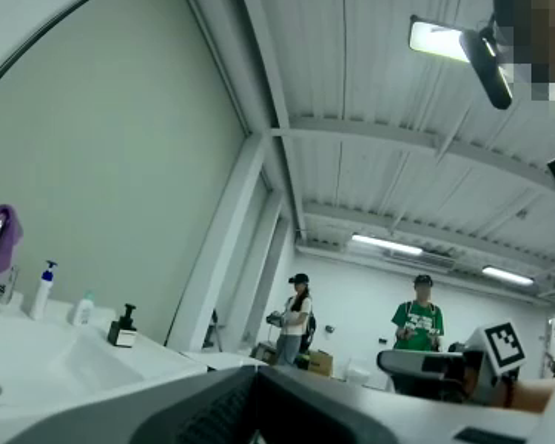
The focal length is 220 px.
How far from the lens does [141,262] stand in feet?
3.568

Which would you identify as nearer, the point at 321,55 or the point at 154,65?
the point at 154,65

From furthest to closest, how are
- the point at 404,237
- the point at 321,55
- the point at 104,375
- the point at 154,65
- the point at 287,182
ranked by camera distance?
1. the point at 404,237
2. the point at 287,182
3. the point at 321,55
4. the point at 154,65
5. the point at 104,375

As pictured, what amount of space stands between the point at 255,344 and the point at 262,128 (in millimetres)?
2660

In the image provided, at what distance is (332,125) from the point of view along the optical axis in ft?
6.645

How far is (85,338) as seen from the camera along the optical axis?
1.519 feet

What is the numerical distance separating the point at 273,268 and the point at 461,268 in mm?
3492

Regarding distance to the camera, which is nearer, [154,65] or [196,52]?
[154,65]

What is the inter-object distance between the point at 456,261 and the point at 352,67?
3.506 meters

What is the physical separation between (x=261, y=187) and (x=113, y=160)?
73.48 inches

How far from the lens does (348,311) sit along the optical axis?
3.831m

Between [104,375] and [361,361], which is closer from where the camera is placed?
[104,375]

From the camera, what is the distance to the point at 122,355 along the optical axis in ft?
1.538

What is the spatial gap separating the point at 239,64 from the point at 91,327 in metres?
1.783

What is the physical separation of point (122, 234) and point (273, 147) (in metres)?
1.734

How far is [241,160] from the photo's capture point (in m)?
1.959

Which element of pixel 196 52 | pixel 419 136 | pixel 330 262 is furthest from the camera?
pixel 330 262

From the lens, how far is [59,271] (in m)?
0.643

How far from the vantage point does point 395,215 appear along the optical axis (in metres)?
3.111

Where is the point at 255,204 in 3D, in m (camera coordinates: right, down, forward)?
(-0.253, -0.198, 2.571)

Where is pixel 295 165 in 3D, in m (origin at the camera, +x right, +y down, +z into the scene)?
(0.200, -0.640, 2.519)

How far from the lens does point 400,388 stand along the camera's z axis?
214 millimetres

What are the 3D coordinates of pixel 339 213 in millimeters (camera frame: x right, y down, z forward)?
(922, -131, 3318)
